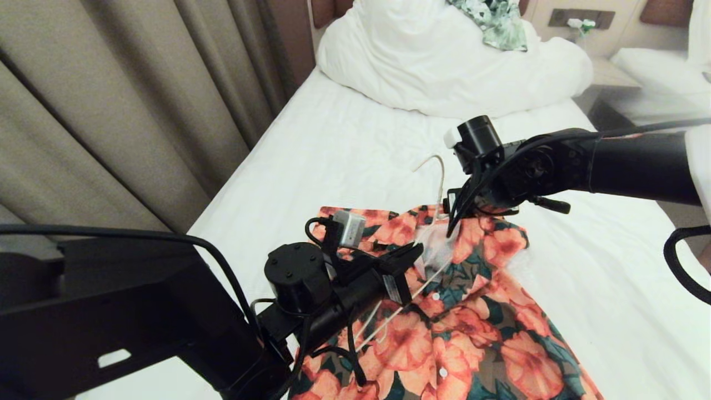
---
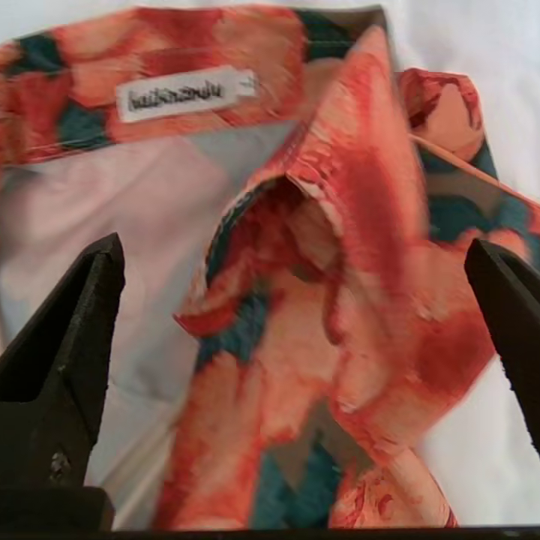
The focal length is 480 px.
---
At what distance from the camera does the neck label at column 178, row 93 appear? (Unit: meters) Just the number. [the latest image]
0.205
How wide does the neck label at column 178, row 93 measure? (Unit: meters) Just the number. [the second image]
0.017
